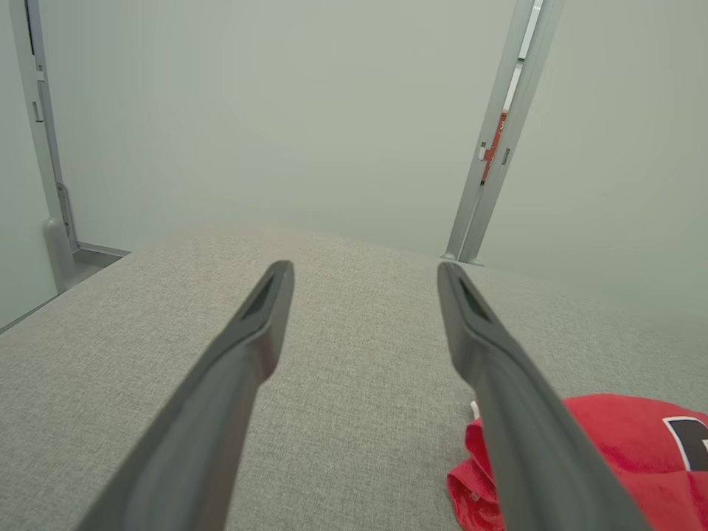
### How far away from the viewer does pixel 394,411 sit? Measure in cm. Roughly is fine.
About 27 cm.

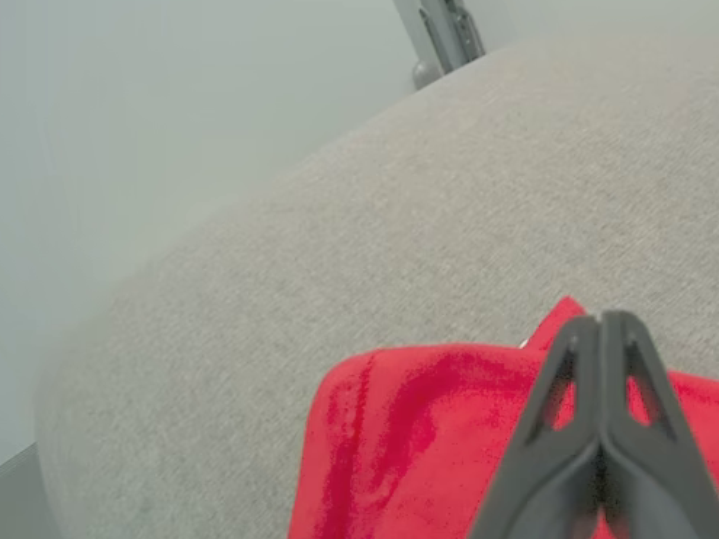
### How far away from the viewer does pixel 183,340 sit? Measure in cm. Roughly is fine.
About 44 cm.

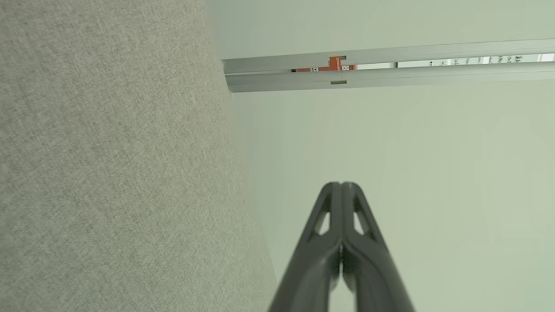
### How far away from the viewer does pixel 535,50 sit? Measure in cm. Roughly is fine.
About 59 cm.

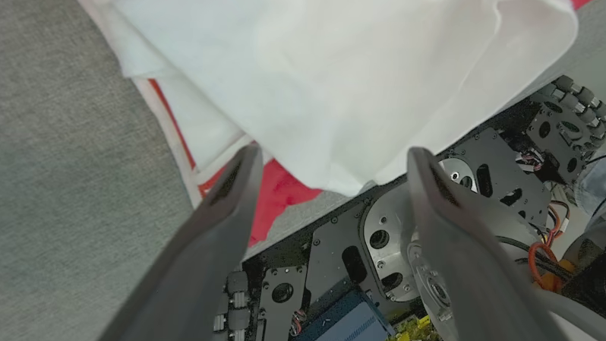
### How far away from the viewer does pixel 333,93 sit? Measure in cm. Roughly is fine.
About 14 cm.

